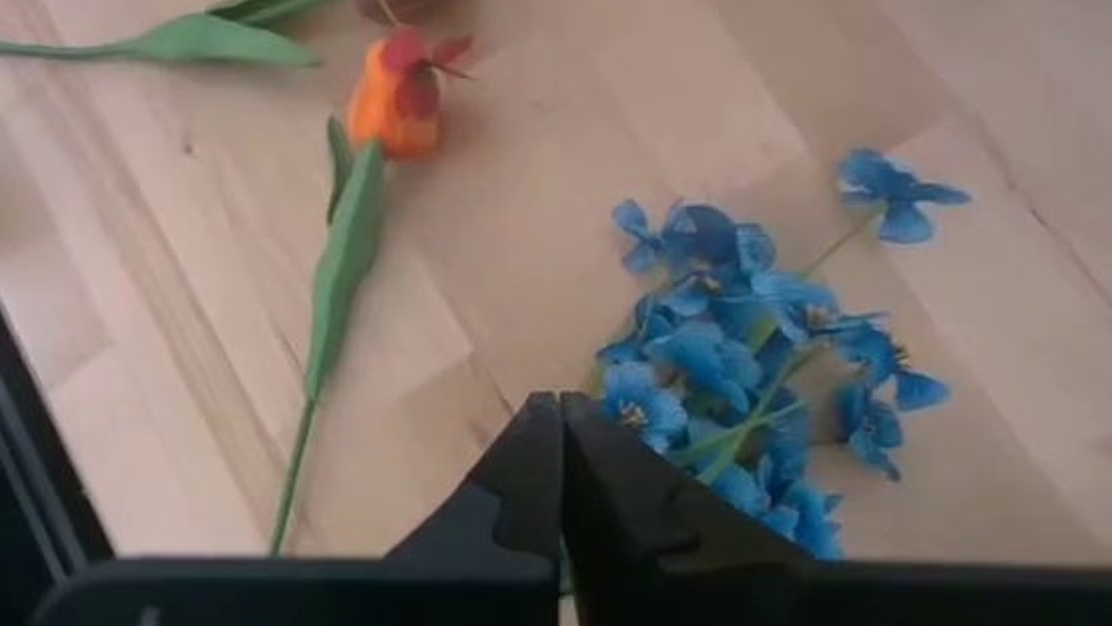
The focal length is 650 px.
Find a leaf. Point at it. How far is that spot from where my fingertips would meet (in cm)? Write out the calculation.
Where the fingertips would meet: pixel (556, 417), depth ≈ 10.9 cm
Leaf: pixel (348, 253), depth ≈ 24.6 cm
Forward = object depth − fingertip depth = 24.6 − 10.9 = 13.7 cm
Right of the fingertips ≈ -6.5 cm
Down from the fingertips ≈ -3.8 cm
Distance = √(forward² + right² + down²) = √(13.7² + (-6.5)² + (-3.8)²) = 15.6 cm
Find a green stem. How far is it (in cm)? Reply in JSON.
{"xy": [308, 408], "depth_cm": 25.9}
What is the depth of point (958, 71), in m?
0.215
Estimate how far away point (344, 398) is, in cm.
25.8
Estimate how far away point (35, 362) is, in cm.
29.2
